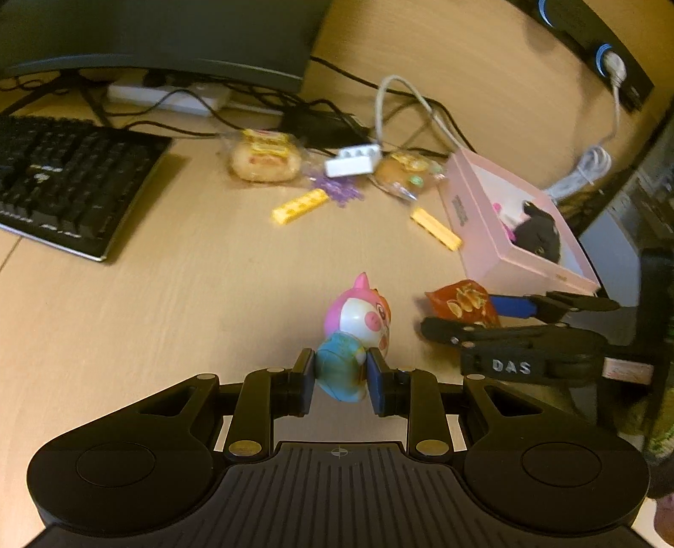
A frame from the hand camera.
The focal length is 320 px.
Estimate the true distance between the point at (270, 356) and the point at (522, 410). (Unit: mm)
Approximately 165 mm
How far into the scene is the point at (188, 153), counting from the camera, in mm?
Approximately 303 mm
If I'm looking through this camera, how far away is the point at (292, 242), in mm?
Approximately 273 mm
please estimate depth for the point at (453, 396)
(Unit: mm)
Approximately 89 mm
the point at (522, 410) vs the point at (270, 356), which is further away
The point at (270, 356)
